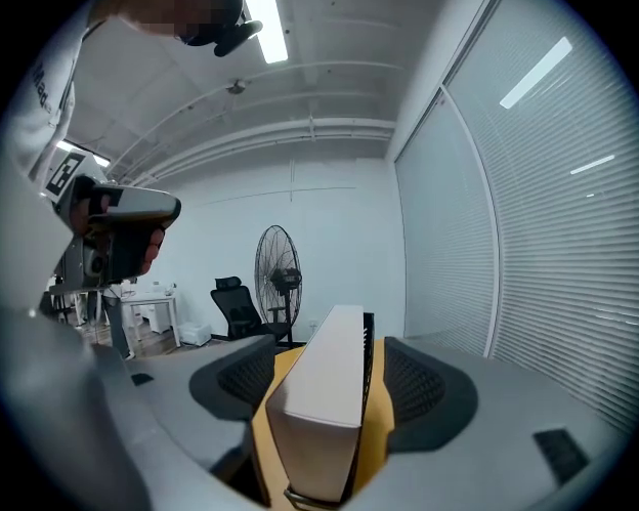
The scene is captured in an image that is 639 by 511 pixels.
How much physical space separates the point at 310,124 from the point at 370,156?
3.418 feet

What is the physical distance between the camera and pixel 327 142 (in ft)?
6.982

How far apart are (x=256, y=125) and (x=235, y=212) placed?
147.9 centimetres

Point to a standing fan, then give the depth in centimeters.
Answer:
[280, 278], 115.3 centimeters

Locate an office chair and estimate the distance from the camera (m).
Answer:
(236, 301), 1.805 m

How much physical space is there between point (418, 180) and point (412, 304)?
127.4cm

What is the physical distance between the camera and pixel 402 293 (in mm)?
1632

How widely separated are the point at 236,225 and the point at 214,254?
22.64 inches

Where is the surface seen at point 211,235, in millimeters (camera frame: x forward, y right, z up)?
(2171, -1718, 329)

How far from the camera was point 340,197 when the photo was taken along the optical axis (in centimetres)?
205.1

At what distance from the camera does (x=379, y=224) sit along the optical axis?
1.964 meters

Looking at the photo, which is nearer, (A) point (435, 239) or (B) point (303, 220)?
(A) point (435, 239)

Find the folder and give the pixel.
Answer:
(326,405)

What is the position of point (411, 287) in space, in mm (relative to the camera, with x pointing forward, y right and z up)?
(1496, 989, -342)

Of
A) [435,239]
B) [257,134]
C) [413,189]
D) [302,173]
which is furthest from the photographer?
[302,173]

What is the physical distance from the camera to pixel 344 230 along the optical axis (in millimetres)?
2017

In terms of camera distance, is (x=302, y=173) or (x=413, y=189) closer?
(x=413, y=189)

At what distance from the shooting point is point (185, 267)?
218.4 cm

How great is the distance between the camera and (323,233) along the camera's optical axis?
2042 millimetres

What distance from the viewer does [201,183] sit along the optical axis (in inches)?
88.50
